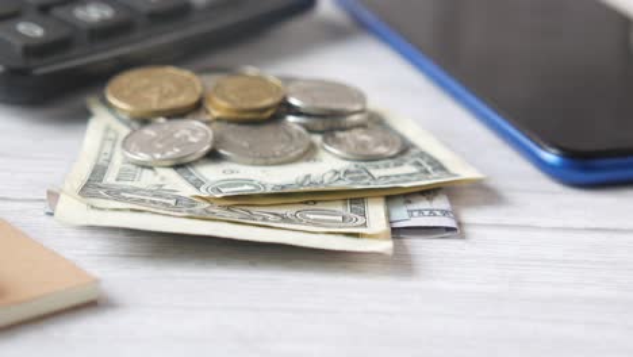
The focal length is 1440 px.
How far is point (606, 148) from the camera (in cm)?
34.8
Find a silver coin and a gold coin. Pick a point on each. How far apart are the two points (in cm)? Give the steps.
Silver coin: pixel (261, 142), depth ≈ 35.7 cm
Gold coin: pixel (154, 91), depth ≈ 37.8 cm
Offset in the image plane ≈ 3.2 cm
Depth offset = 37.8 - 35.7 = 2.1 cm
Straight-line distance = sqrt(offset in the image plane^2 + depth offset^2) = sqrt(3.2^2 + 2.1^2) = 3.8 cm
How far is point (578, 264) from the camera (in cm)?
32.1
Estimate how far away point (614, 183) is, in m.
0.354
